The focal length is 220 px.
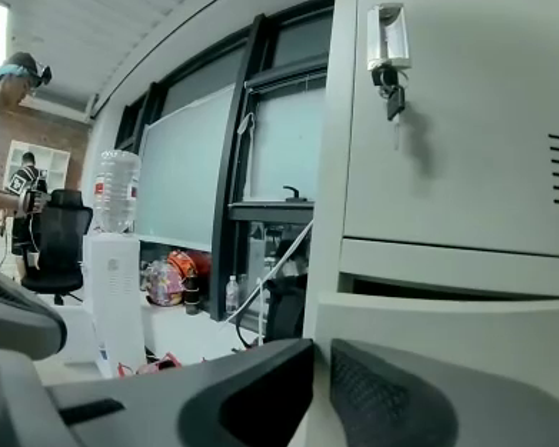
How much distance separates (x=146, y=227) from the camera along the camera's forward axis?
206.8cm

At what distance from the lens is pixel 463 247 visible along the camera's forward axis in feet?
0.405

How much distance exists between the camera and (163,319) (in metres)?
1.259

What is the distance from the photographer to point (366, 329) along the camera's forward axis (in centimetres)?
9.6

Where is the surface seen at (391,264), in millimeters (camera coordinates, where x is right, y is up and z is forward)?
(88, -33, 155)

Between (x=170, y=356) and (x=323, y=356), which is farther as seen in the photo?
(x=170, y=356)

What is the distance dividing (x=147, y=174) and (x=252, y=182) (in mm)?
1518

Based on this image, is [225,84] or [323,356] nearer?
[323,356]

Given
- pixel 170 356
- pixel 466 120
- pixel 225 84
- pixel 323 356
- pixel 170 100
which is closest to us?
pixel 323 356

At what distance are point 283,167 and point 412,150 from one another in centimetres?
106.6

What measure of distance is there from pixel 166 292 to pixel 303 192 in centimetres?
110.6

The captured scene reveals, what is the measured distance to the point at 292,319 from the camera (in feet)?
2.070

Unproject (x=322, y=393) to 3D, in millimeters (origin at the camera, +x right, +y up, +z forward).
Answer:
(21, -98, 102)

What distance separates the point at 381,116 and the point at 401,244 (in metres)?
0.116

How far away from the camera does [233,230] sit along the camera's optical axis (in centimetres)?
134.2

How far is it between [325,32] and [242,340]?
6.112 feet

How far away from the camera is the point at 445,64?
0.134m

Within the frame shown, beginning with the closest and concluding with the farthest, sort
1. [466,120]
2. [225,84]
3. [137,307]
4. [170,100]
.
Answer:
1. [466,120]
2. [137,307]
3. [225,84]
4. [170,100]

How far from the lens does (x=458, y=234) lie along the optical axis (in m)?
0.127

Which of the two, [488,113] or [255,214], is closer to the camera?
[488,113]

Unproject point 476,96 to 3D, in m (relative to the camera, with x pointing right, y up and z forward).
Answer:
(0.159, 0.112, 0.120)

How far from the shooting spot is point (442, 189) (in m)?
0.136

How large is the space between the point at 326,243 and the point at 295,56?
164.1cm
